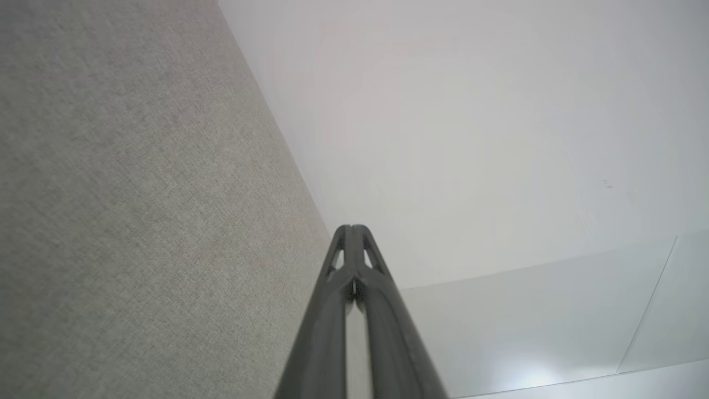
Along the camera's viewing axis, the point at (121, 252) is 0.143 m out.
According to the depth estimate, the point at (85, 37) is 0.151 m from the camera.
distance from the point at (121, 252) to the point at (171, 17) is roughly 0.209 m
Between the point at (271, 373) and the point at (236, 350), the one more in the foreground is the point at (236, 350).
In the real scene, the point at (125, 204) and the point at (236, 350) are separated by 0.132 m, point to point.
